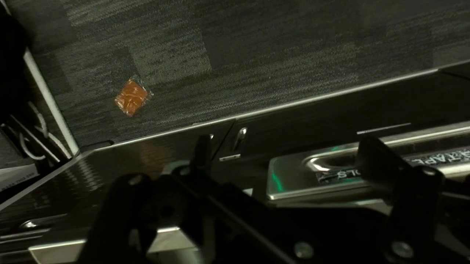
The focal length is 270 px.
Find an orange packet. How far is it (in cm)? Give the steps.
Location: (132, 98)
Endpoints: (121, 91), (142, 106)
Size in the image = √((142 - 121)² + (106 - 91)²) = 26 px
Physical size ≈ 10.4 cm
Distance = focal length · physical size / size in the image = 270 · 10.4 / 26 = 108.0 cm
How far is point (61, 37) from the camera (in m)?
1.071
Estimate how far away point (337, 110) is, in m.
0.696
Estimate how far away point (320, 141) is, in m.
0.541
